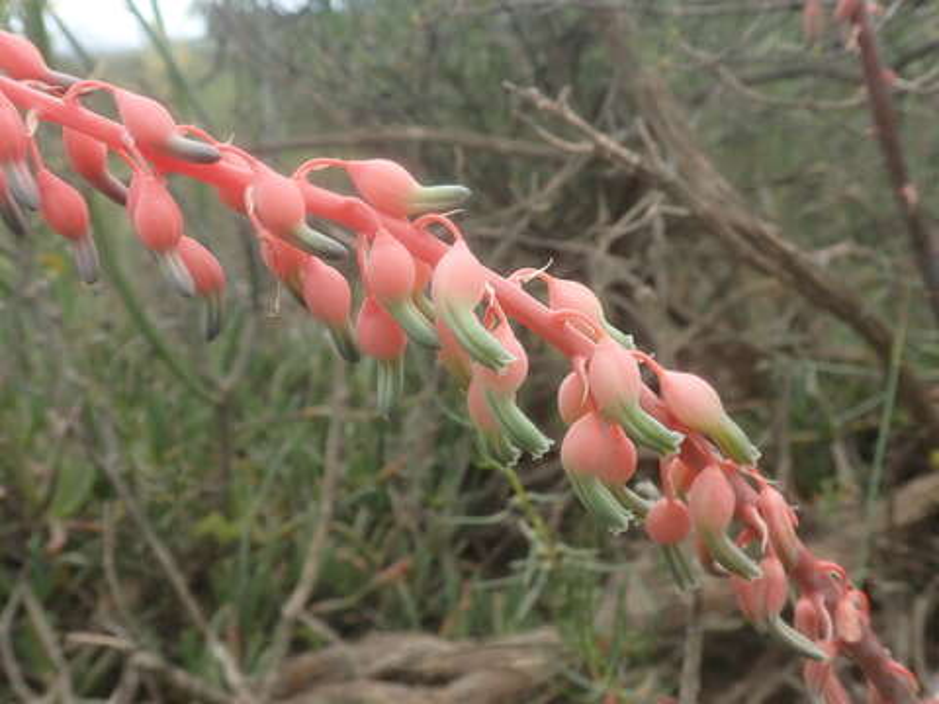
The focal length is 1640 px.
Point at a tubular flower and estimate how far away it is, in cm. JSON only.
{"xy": [507, 394], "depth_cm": 20.1}
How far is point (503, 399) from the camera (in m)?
0.20
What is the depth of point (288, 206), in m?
0.20
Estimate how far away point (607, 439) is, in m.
0.20
